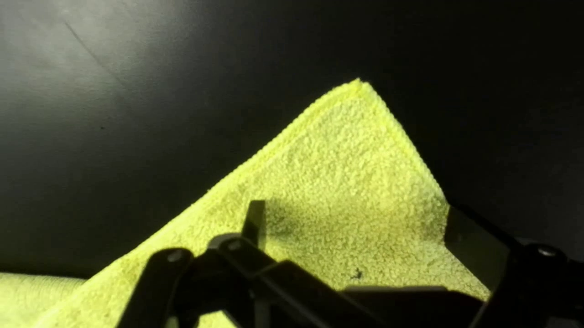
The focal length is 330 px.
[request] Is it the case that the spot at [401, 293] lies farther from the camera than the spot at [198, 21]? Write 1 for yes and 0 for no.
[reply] 0
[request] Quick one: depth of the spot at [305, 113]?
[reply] Relative to the camera, the spot at [305, 113] sits at a depth of 15.2 centimeters.
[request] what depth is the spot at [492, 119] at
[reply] The z-distance from the camera to the spot at [492, 119] is 14.5 centimeters.
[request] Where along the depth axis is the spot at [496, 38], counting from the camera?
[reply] Seen from the camera, the spot at [496, 38] lies at a depth of 13.5 centimeters.
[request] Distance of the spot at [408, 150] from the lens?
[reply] Relative to the camera, the spot at [408, 150] sits at a depth of 15.1 centimeters.
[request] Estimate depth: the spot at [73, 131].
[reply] From where the picture was taken, the spot at [73, 131] is about 16.8 centimeters away.
